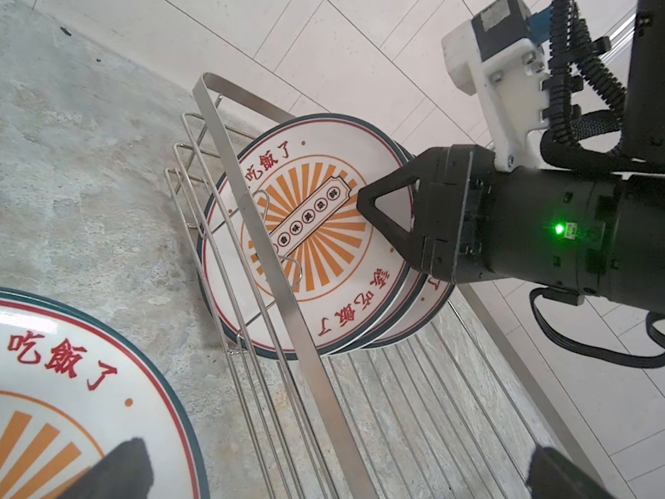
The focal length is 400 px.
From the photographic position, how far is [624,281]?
0.170 meters

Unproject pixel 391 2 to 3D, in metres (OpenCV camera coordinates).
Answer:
(0.086, -0.341, 0.575)

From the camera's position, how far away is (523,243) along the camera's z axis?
196 millimetres

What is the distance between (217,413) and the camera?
28.0 cm

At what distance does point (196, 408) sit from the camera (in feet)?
0.893

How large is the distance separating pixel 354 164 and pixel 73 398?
220mm

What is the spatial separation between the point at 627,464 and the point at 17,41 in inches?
37.91

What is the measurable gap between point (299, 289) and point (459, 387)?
35.5cm

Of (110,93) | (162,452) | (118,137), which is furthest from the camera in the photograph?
(110,93)

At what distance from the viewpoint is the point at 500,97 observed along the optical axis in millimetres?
211

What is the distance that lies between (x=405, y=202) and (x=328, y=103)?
448mm

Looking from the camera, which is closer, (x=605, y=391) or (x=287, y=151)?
(x=287, y=151)

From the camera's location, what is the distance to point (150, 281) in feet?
1.005

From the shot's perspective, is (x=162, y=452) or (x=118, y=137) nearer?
(x=162, y=452)

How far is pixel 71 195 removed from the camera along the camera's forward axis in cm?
30.4

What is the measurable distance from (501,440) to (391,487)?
0.251 metres

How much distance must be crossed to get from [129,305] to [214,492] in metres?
0.126

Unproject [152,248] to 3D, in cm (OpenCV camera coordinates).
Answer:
(-14.4, -0.2, 32.7)

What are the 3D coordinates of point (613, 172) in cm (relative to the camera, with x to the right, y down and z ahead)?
(12.7, -3.3, 17.8)

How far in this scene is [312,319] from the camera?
285 millimetres

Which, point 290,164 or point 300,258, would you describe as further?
point 290,164

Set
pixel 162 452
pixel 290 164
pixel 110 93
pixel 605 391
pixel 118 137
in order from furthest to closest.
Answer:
pixel 605 391 > pixel 110 93 > pixel 118 137 > pixel 290 164 > pixel 162 452

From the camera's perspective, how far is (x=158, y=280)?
31.2 cm
